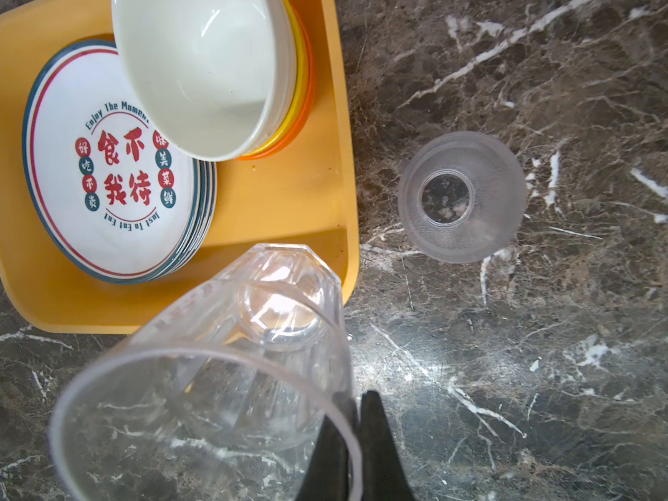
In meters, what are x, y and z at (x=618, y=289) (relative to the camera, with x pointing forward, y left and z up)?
(0.210, -0.233, -0.030)

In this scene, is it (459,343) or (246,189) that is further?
(246,189)

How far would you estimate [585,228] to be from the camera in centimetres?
21.1

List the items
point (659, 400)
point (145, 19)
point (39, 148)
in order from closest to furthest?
point (145, 19)
point (659, 400)
point (39, 148)

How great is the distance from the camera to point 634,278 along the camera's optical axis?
0.206 m

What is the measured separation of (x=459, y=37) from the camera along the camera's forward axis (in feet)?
0.703

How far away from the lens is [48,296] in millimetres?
310

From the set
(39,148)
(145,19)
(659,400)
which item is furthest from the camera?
(39,148)

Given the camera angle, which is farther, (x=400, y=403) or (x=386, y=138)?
(x=400, y=403)

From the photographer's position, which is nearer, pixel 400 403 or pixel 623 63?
pixel 623 63

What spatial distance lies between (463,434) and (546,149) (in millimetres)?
255

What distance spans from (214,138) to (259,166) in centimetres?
7.8

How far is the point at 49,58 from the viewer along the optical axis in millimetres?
266

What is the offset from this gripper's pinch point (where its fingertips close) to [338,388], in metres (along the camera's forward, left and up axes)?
(0.004, 0.005, 0.004)

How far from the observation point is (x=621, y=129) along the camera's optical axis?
0.635ft

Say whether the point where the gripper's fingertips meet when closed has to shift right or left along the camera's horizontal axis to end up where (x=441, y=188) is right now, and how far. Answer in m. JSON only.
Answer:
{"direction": "right", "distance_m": 0.088}

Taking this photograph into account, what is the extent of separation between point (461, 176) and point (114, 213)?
13.17 inches

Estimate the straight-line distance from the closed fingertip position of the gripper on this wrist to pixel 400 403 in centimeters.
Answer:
21.7

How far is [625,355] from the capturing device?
0.711ft

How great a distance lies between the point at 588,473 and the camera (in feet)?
0.789

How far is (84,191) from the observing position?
30.6 centimetres

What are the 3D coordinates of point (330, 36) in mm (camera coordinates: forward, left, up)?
(172, 1, 123)

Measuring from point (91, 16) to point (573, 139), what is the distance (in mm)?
390

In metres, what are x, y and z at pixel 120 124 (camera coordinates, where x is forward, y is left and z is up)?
(0.279, 0.198, 0.111)

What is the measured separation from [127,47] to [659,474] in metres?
0.515

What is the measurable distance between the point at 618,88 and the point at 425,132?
5.53 inches

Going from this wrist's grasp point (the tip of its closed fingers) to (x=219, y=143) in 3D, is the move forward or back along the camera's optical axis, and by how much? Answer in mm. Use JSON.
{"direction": "forward", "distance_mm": 97}
